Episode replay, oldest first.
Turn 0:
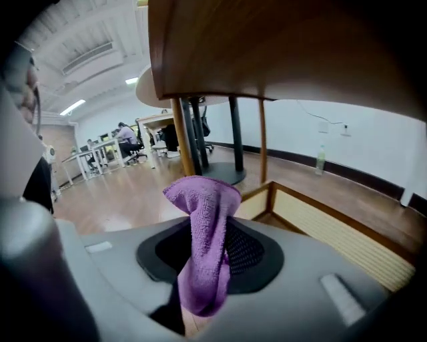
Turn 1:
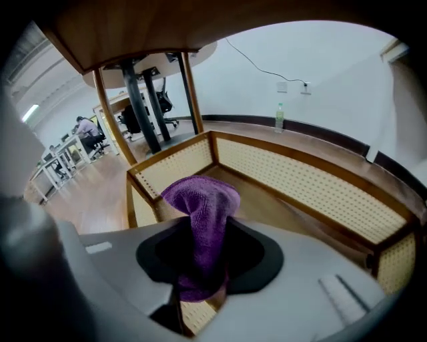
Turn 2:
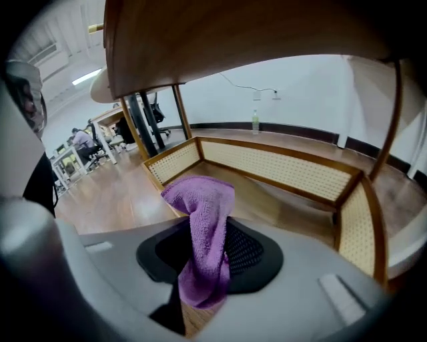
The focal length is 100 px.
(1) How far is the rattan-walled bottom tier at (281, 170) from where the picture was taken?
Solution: It's 281 mm away.
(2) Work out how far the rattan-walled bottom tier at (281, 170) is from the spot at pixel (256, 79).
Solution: Just about 963 mm.
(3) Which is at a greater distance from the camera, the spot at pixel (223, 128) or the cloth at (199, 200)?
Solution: The spot at pixel (223, 128) is the farther one.
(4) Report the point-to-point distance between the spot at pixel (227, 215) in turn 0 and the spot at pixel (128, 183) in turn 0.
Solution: Best guess: 1320 mm.
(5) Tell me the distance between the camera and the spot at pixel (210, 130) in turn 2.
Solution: Approximately 1384 mm.
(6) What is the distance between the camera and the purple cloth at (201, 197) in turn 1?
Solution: The camera is 93 mm from the purple cloth at (201, 197) in turn 1.
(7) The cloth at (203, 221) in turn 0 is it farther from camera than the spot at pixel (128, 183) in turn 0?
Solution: no
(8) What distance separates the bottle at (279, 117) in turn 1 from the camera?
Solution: I'd say 639 mm.
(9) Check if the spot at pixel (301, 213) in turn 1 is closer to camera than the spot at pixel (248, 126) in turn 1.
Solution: yes
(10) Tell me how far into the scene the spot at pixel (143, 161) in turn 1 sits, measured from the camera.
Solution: About 225 mm from the camera.
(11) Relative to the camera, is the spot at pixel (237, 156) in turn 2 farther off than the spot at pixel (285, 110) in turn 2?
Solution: no
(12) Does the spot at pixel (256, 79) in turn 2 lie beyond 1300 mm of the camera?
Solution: no
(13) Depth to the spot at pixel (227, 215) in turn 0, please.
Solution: 102 mm from the camera.
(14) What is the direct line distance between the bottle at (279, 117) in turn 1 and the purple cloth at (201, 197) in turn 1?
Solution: About 862 mm, straight-line.
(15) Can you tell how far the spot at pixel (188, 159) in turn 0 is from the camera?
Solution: That's 184 mm.
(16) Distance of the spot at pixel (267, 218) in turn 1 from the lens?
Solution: Approximately 213 mm.
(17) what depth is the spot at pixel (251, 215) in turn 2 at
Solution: Around 270 mm.
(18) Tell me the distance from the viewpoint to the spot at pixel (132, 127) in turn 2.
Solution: Its depth is about 278 mm.
